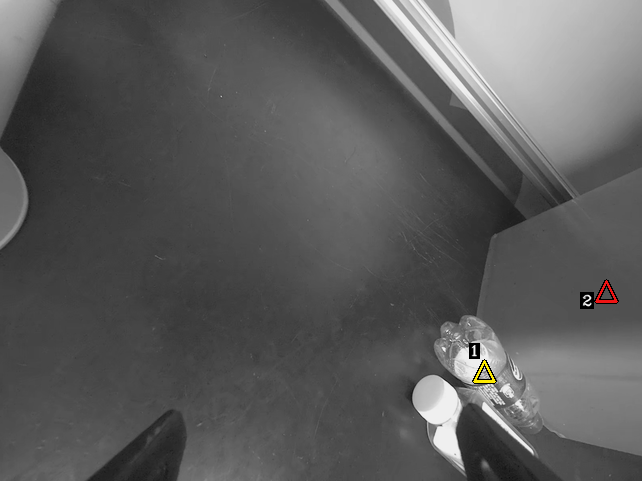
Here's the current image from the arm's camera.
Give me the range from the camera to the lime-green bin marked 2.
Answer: 25.7cm
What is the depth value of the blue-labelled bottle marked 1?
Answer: 27.1cm
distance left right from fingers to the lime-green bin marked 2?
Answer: 27.9cm right
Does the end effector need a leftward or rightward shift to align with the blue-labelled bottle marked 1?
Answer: right
